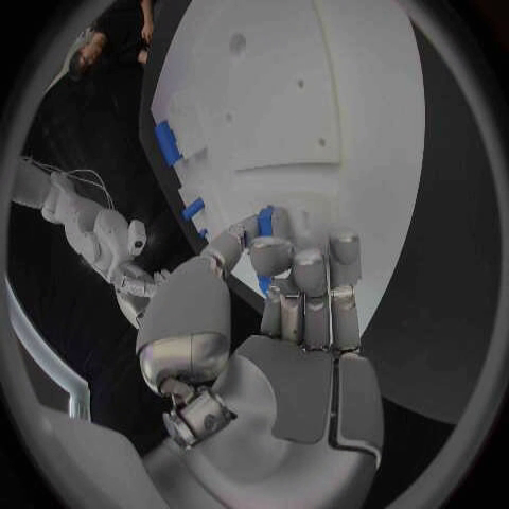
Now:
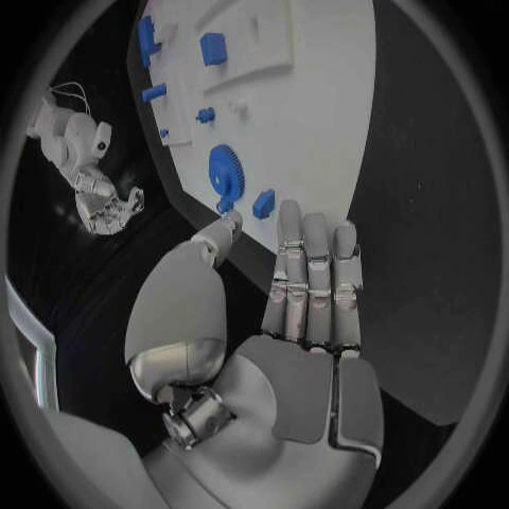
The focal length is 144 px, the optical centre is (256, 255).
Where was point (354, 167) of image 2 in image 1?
[372, 308]
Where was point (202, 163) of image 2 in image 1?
[246, 264]
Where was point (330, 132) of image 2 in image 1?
[358, 291]
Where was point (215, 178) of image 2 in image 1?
[267, 291]
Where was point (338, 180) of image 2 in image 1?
[361, 312]
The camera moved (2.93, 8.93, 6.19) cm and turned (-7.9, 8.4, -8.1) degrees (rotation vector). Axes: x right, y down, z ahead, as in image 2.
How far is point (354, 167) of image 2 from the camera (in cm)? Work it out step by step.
Match in image 1: (372, 308)
Lens distortion: too large to triangulate
Estimated depth ≈ 7.6 cm
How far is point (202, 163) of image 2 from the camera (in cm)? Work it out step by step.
Match in image 1: (246, 264)
Lens distortion: too large to triangulate
Estimated depth ≈ 20.5 cm
